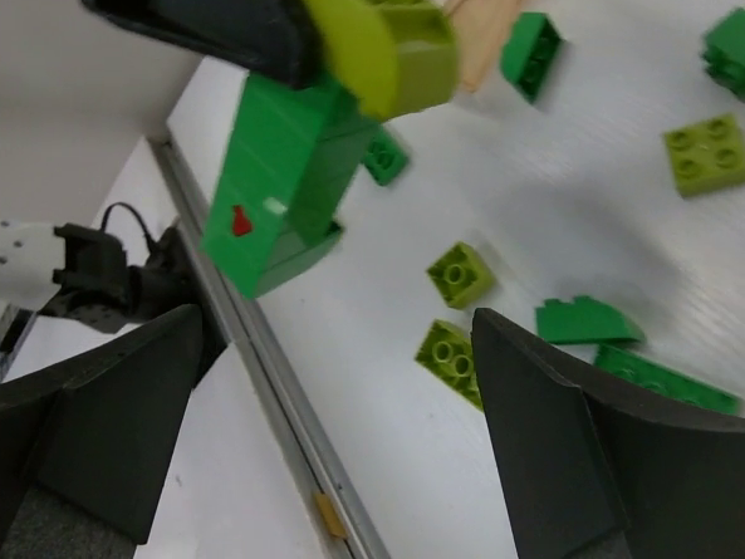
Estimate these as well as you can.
Operator: If you average the pixel positions of the green brick at (461, 276) and the green lego at (707, 151), is the result to the right or left of the green brick at (461, 276)?
Robot: right
Operator: Suppose the robot is aiming for the green lego at (707, 151) but is positioned above the green brick at (461, 276) by mistake. To fix this, should it move left or right?
Robot: right
Operator: After applying np.flipud to the image, which would appear lower, the green brick at (461, 276) or the green lego at (707, 151)?
Robot: the green lego
